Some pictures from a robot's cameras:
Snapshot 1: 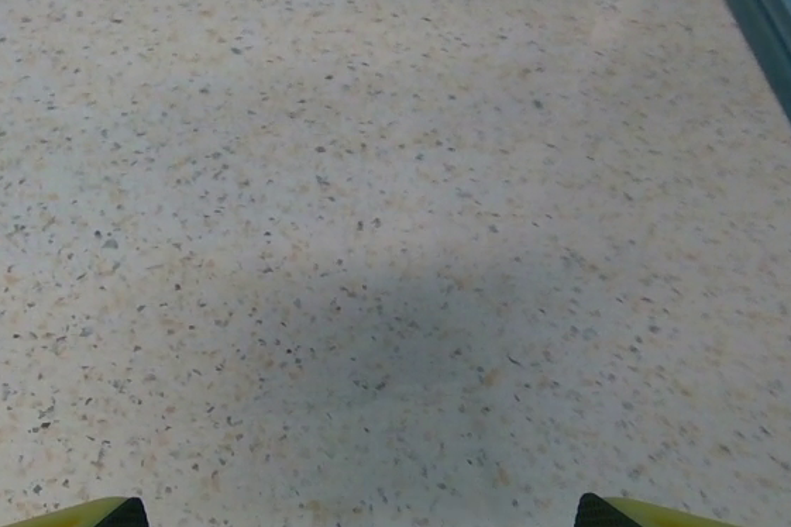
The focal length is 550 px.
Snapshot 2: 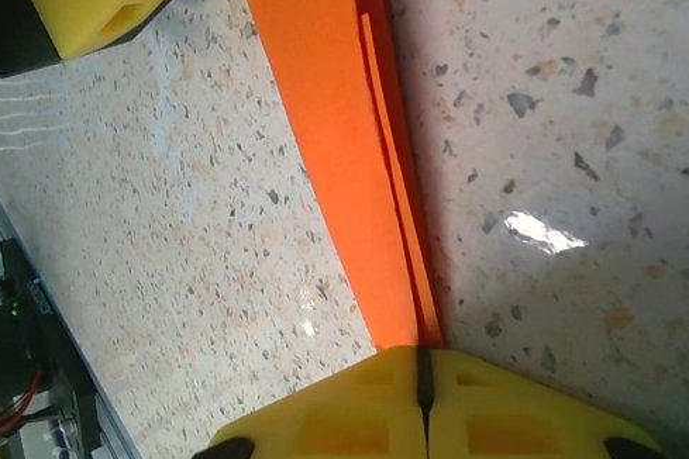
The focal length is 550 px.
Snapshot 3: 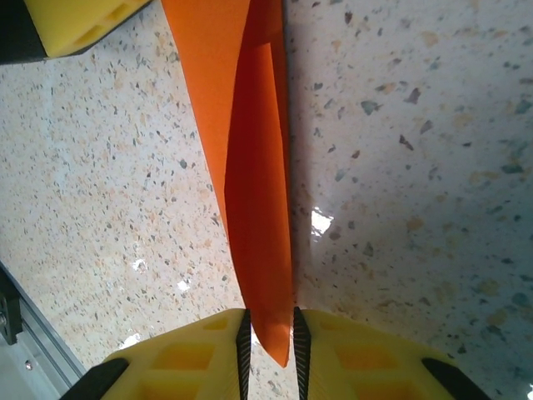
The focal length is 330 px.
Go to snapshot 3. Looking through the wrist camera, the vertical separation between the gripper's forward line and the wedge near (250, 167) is 1.6 in up.
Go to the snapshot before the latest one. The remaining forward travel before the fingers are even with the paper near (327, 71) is 1.1 in.
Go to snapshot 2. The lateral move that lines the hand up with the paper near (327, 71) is 0.7 in left.
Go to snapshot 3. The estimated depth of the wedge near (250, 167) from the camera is 3.7 in.
